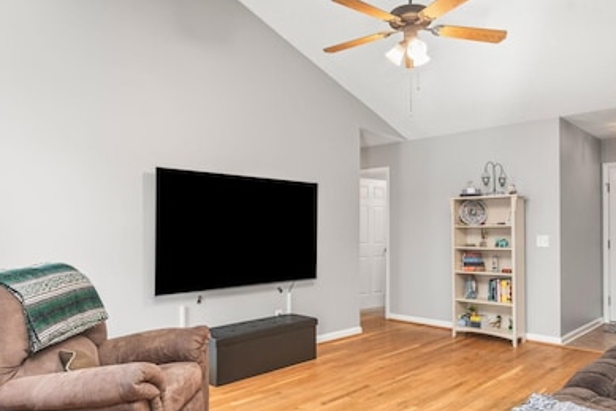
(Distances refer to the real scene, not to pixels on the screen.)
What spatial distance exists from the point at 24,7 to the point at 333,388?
3.30 m

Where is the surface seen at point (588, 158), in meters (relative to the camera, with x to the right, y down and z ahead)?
(3.35, -0.55, 5.44)

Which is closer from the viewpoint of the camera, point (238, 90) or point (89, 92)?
point (89, 92)

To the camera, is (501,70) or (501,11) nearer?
(501,11)

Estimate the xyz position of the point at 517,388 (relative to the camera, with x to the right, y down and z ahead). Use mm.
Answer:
(1557, 1358, 3337)

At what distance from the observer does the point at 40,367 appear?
2216 millimetres

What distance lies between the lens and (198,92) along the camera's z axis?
410cm

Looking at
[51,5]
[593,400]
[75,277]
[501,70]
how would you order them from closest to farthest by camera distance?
[593,400] → [75,277] → [51,5] → [501,70]

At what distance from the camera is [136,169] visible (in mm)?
3724

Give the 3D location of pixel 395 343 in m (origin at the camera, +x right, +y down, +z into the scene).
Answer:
(0.91, 1.43, 4.78)

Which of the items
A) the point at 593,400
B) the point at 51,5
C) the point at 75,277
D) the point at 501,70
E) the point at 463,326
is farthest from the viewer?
the point at 463,326

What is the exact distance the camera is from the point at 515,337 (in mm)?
4599

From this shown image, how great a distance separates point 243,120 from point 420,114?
7.00ft

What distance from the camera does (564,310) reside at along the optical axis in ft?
15.5

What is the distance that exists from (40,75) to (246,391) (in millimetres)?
2572

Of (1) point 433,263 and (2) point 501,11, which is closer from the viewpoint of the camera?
(2) point 501,11

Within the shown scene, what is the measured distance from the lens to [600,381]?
6.59ft

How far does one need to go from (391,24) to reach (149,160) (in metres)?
2.06

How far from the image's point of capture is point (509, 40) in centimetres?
392

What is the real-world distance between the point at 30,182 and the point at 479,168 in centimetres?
429

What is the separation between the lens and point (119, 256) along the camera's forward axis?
11.8 ft

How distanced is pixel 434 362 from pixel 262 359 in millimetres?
1514

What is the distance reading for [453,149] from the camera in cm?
557
